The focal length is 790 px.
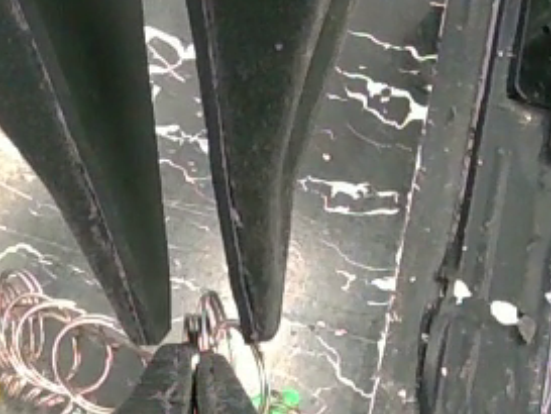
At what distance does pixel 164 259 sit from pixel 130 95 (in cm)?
3.0

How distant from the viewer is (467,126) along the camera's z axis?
489 mm

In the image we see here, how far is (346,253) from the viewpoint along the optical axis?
0.437 m

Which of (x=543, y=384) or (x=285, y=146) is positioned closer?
(x=285, y=146)

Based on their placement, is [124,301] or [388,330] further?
[388,330]

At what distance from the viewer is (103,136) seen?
11.6 cm

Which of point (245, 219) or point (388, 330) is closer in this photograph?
point (245, 219)

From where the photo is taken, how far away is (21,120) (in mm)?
105

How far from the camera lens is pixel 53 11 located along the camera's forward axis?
99 mm

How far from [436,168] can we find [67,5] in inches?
15.35

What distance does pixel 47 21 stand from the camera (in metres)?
0.097

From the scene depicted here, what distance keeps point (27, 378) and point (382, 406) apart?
188 mm

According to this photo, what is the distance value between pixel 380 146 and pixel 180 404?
0.364 m

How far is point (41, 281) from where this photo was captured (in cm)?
38.2

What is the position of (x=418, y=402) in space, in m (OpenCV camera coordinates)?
(0.078, 0.108, 0.436)

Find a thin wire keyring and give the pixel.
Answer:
[214, 320]

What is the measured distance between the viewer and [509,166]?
487mm

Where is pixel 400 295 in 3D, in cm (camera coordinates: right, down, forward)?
(6.9, 5.0, 44.5)
